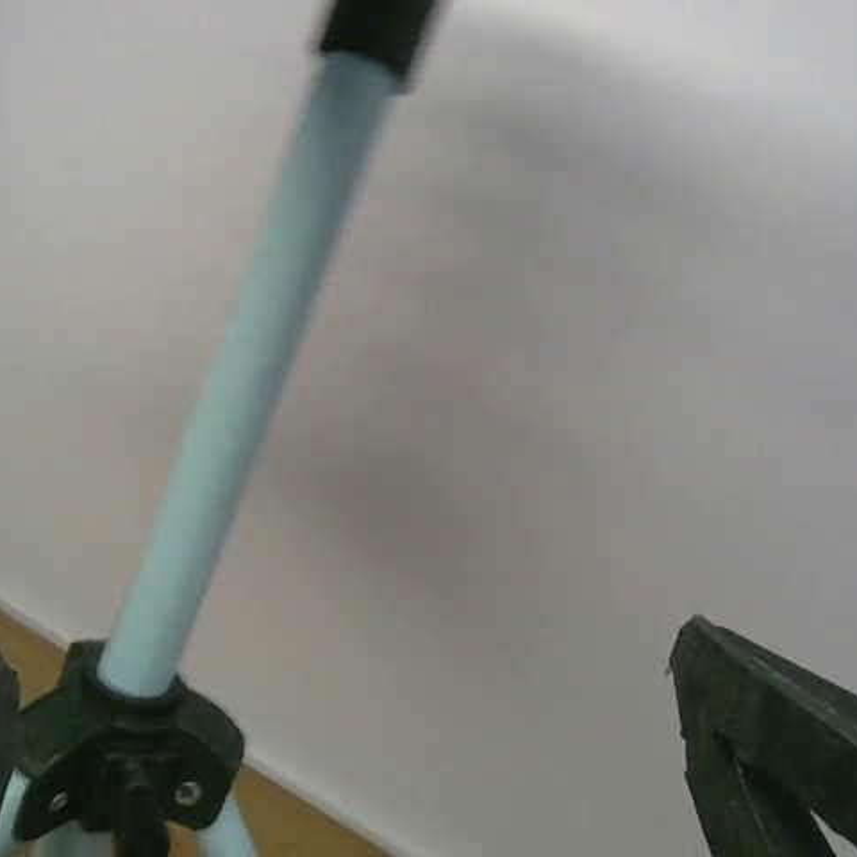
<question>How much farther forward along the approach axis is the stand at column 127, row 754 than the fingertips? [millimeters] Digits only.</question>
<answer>44</answer>
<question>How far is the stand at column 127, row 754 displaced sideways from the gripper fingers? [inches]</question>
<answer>left by 2.1</answer>
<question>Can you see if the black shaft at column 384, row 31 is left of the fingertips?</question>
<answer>no</answer>
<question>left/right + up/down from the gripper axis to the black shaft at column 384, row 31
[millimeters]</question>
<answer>right by 11; up by 86</answer>
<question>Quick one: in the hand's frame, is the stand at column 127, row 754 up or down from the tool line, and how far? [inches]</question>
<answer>down by 2.8</answer>
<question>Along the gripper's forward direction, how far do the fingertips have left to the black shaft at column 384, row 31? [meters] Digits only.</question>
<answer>0.142</answer>
